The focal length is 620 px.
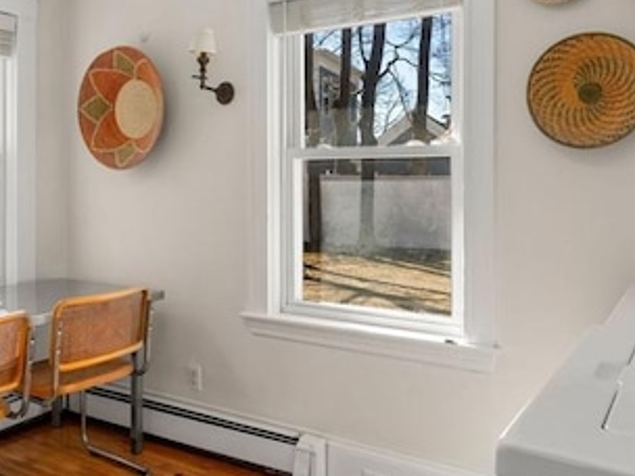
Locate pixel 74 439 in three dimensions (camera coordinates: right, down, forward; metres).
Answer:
(-1.16, 0.94, 3.01)

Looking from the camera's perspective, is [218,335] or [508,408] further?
[218,335]

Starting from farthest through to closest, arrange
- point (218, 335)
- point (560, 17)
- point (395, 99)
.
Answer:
point (218, 335) > point (395, 99) > point (560, 17)

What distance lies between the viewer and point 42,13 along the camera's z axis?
121 inches

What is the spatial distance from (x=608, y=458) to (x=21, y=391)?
2.03 meters

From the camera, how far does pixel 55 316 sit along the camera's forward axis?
89.5 inches

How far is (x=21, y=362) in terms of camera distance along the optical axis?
214cm

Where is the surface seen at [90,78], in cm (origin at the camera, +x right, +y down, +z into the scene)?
(-114, -81, 299)

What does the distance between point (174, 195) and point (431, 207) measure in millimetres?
1244

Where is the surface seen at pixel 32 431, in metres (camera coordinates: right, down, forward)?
(-1.40, 0.93, 3.09)

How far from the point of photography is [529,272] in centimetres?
212

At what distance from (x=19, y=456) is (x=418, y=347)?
6.05 ft

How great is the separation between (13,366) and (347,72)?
1.66 m

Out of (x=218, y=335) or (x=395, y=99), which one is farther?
(x=218, y=335)

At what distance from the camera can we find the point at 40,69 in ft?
10.2

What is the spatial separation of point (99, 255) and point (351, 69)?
1.68 meters

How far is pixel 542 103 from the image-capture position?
200 centimetres

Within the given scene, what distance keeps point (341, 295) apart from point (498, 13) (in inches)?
49.8

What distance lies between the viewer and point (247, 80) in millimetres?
2629

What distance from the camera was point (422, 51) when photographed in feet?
7.65

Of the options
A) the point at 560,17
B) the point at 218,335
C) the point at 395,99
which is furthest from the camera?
the point at 218,335

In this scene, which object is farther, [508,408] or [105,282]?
[105,282]

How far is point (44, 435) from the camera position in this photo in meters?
3.04
